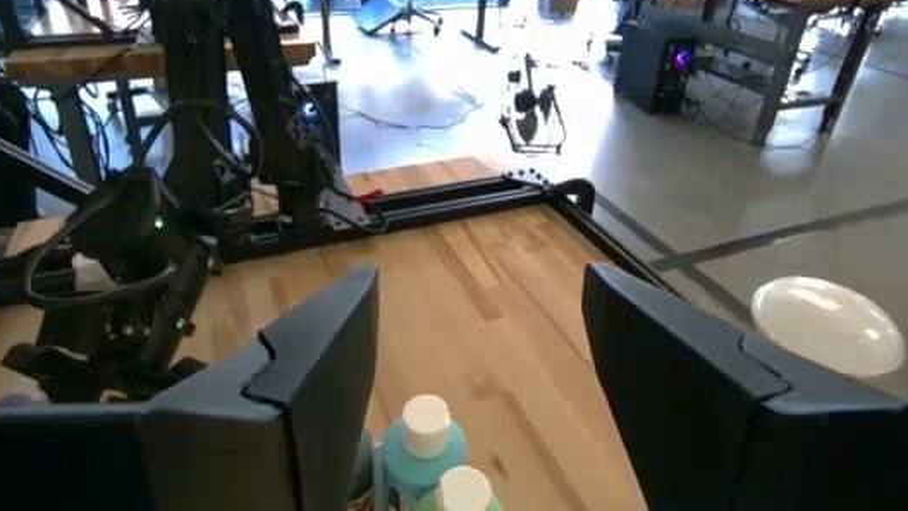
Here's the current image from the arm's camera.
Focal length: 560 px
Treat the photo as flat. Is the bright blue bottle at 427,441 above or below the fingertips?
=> below
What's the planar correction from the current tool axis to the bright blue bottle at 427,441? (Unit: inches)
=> 0.7 inches to the left, then 7.0 inches down
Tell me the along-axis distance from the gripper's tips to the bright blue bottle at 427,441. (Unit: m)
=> 0.145 meters
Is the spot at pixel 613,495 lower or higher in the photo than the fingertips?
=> lower
